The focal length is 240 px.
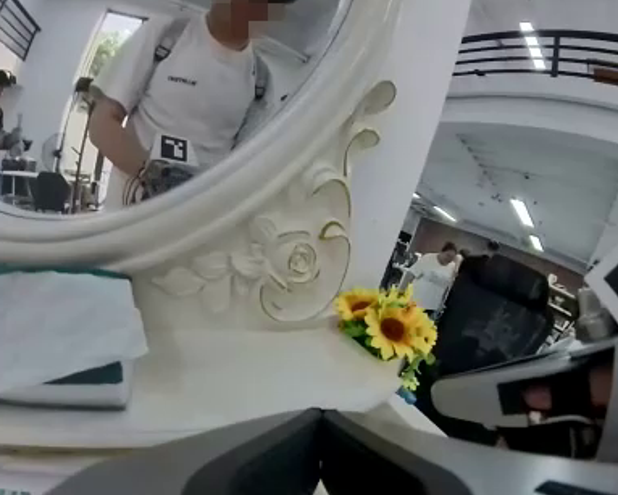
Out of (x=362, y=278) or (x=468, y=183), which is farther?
(x=468, y=183)

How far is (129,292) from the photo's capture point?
5.45 inches

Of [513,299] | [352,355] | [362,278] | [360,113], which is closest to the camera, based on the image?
[360,113]

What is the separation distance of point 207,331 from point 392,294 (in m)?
0.248

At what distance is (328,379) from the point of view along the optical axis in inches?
8.93

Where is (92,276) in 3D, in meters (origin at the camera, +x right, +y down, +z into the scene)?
(-0.141, 0.013, 0.129)

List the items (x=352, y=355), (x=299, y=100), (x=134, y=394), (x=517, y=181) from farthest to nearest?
(x=517, y=181)
(x=352, y=355)
(x=299, y=100)
(x=134, y=394)

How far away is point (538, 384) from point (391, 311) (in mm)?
224

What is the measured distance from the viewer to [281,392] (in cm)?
18.8

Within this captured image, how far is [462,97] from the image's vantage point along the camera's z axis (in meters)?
2.170

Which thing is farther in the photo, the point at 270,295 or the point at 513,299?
the point at 513,299

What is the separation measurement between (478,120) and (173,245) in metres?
2.839

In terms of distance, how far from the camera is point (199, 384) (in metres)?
0.168

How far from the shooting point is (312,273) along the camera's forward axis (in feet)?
0.878

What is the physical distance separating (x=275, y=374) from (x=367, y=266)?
250 millimetres

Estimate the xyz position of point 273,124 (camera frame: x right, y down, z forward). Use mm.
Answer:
(-32, -112, 216)

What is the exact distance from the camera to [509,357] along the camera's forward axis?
0.849 metres

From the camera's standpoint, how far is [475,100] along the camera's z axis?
81.01 inches

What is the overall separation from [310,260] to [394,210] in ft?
0.708

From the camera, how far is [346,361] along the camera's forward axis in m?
0.269

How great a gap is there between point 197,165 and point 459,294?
47.91 inches

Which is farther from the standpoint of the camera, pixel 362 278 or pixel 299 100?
pixel 362 278

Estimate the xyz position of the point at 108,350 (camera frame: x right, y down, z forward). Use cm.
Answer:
(-11.8, 5.5, 11.1)
